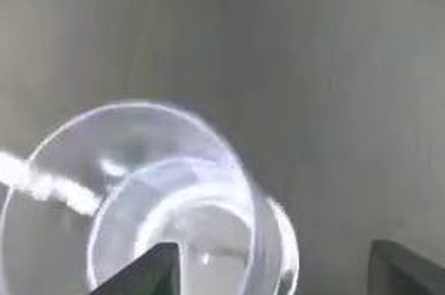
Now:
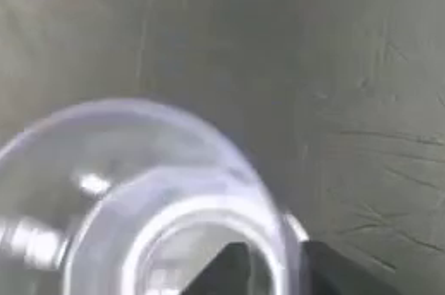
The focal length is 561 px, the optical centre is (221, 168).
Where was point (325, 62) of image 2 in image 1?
[286, 102]
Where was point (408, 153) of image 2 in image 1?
[361, 169]
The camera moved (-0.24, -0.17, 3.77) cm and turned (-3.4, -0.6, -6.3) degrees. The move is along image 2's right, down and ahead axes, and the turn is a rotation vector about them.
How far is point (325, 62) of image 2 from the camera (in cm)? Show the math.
Match in image 1: (286, 102)
Lens distortion: small
Without the rotation = (286, 102) rotated by (3.4, 0.6, 6.3) degrees = (301, 76)
Parallax in x = 301 - 325 = -24 px
Pixels from centre = 301 - 221 = 80 px
Depth = (focal length * move right - pixels from centre * move ahead) / parallax = (561 * (-0.24) - 80 * 3.77) / (-24) = (-134.64 - 301.6) / (-24) = -436.24 / (-24) = 18.2 cm
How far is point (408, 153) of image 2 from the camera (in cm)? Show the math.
Match in image 1: (361, 169)
Lens distortion: small
Without the rotation = (361, 169) rotated by (3.4, 0.6, 6.3) degrees = (368, 151)
Parallax in x = 368 - 408 = -40 px
Pixels from centre = 368 - 221 = 147 px
Depth = (focal length * move right - pixels from centre * move ahead) / parallax = (561 * (-0.24) - 147 * 3.77) / (-40) = (-134.64 - 554.19) / (-40) = -688.83 / (-40) = 17.2 cm
